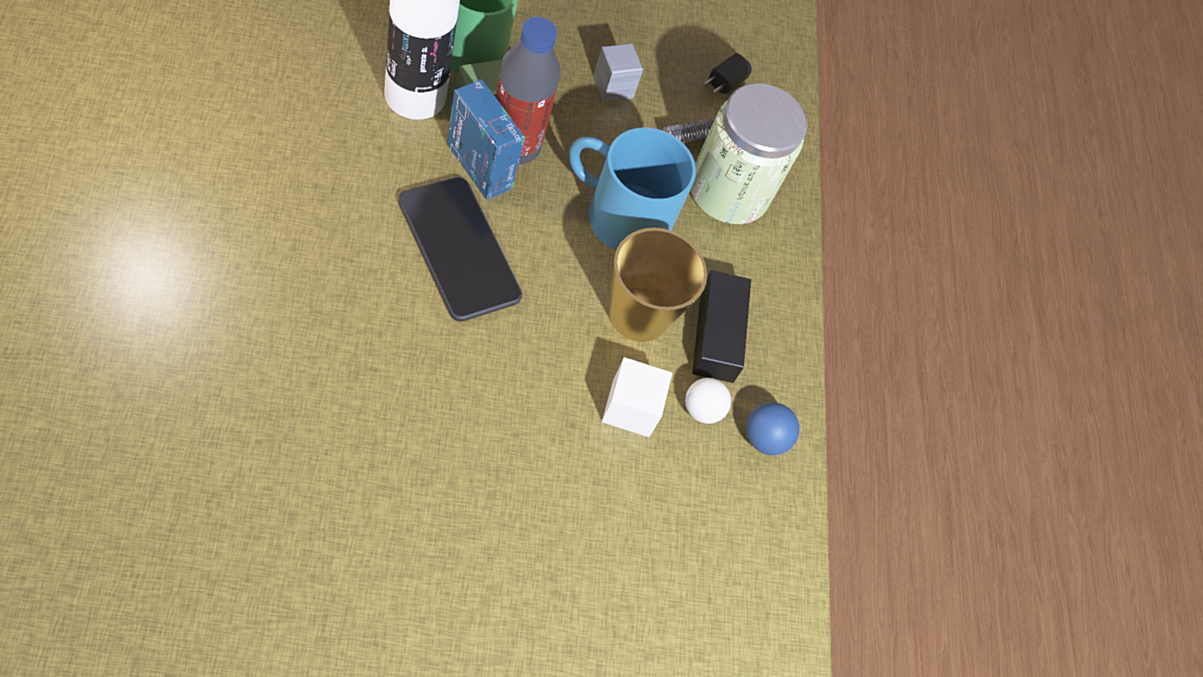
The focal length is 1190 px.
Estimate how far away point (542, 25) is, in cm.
102.3
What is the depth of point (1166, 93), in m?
2.501
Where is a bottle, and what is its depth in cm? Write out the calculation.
Location: (530, 83)
Endpoints: (498, 83), (554, 97)
Apparent span = sqrt((554 - 498)^2 + (97 - 83)^2) = 58 px
True span: about 5.1 cm
Distance = focal length * true span / apparent span = 1190 * 5.1 / 58 = 104.6 cm
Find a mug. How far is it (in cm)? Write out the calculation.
Location: (641, 172)
Endpoints: (593, 195), (694, 161)
Apparent span = sqrt((694 - 593)^2 + (195 - 161)^2) = 107 px
True span: about 9.7 cm
Distance = focal length * true span / apparent span = 1190 * 9.7 / 107 = 107.9 cm
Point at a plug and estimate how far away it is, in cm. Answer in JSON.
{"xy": [729, 74], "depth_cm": 122.0}
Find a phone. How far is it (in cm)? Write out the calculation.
Location: (460, 248)
Endpoints: (426, 263), (492, 232)
Apparent span = sqrt((492 - 426)^2 + (263 - 232)^2) = 73 px
True span: about 6.8 cm
Distance = focal length * true span / apparent span = 1190 * 6.8 / 73 = 110.8 cm
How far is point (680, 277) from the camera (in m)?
1.068
